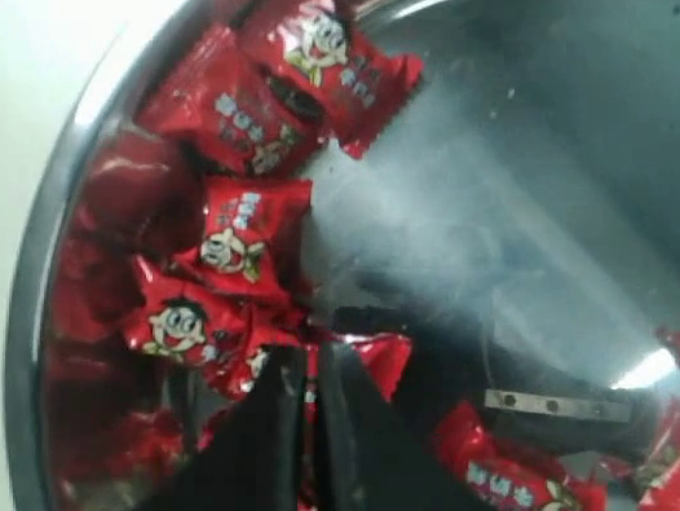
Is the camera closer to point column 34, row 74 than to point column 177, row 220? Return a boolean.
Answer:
false
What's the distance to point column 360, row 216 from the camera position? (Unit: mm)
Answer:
157 millimeters
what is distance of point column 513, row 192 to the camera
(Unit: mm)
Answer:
152 millimeters
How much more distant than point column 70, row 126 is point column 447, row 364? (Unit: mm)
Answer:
24 millimeters
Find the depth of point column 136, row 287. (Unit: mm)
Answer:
145 millimeters
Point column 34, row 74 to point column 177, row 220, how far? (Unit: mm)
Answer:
67 millimeters
